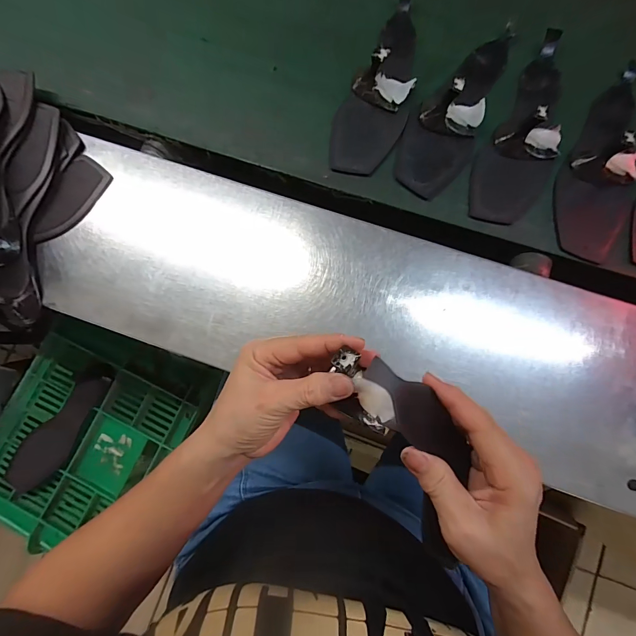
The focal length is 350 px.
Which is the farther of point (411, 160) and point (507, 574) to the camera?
point (411, 160)

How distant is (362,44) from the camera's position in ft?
1.47

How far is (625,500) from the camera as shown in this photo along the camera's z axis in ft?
1.00

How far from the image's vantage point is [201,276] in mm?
383

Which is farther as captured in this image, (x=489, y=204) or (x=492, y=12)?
(x=492, y=12)

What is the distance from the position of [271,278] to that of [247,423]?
0.580 ft

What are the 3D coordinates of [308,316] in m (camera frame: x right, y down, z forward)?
(-0.008, -0.001, 0.363)

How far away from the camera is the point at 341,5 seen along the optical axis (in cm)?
46.7

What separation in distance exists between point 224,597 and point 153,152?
1.526 ft

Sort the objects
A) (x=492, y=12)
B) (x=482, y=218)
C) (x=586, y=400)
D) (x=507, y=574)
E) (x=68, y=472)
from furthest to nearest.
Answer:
(x=68, y=472), (x=492, y=12), (x=482, y=218), (x=586, y=400), (x=507, y=574)

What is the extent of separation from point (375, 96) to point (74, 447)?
2.221 ft

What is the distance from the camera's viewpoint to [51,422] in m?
0.60

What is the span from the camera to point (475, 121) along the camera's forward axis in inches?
15.79

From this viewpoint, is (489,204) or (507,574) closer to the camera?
(507,574)

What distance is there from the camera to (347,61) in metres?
0.45

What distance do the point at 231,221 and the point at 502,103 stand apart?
34.1 cm

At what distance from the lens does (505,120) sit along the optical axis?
40.8cm

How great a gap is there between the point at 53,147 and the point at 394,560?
21.90 inches

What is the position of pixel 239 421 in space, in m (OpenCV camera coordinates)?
(-0.053, 0.072, 0.242)

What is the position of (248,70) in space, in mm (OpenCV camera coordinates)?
(-84, -306, 464)

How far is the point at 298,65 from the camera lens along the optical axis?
0.46 meters

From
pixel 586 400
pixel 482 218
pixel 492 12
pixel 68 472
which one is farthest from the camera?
pixel 68 472

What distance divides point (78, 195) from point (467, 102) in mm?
451
